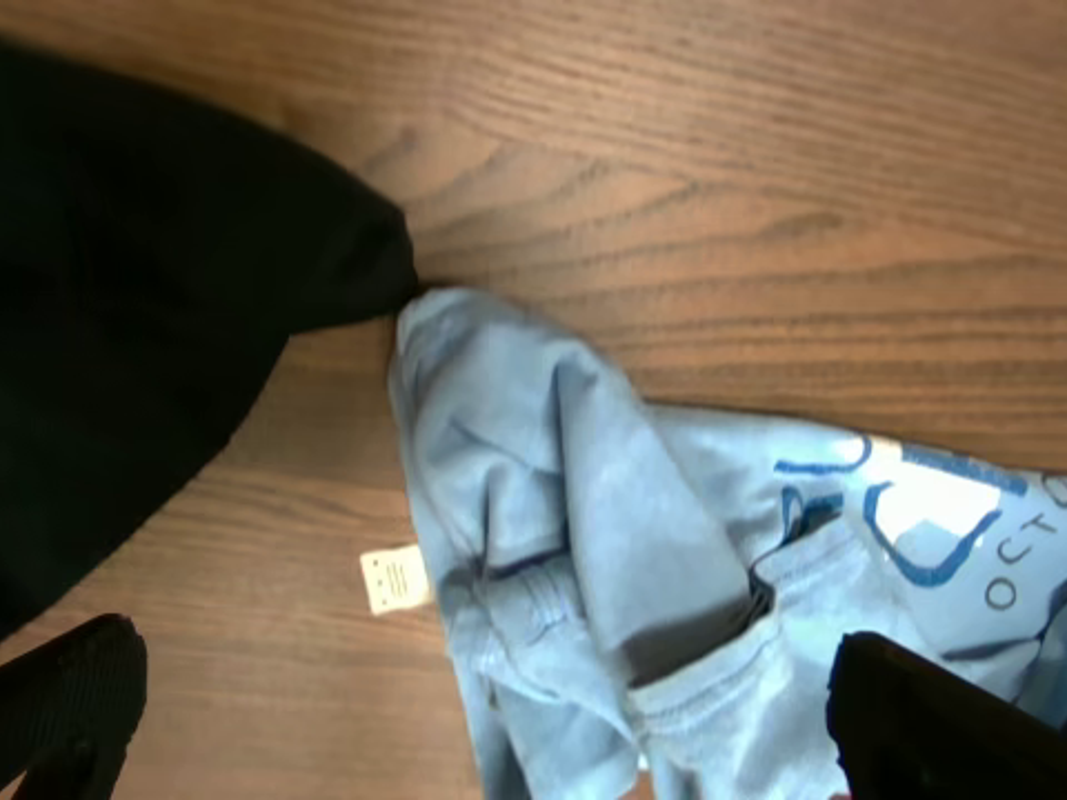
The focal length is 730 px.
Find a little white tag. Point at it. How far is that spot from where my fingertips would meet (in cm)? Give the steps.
Where the fingertips would meet: at (484, 657), depth ~ 9.5 cm
Little white tag: at (392, 567), depth ~ 27.3 cm
Forward = object depth - fingertip depth = 27.3 - 9.5 = 17.8 cm
Right of the fingertips ~ -3.7 cm
Down from the fingertips ~ 2.9 cm
Straight-line distance = sqrt(forward**2 + right**2 + down**2) = sqrt(17.8**2 + (-3.7)**2 + 2.9**2) = 18.4 cm
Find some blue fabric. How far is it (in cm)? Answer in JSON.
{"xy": [663, 543], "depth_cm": 22.8}
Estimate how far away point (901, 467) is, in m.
0.270
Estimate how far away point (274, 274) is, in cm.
21.6
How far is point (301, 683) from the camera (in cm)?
28.5
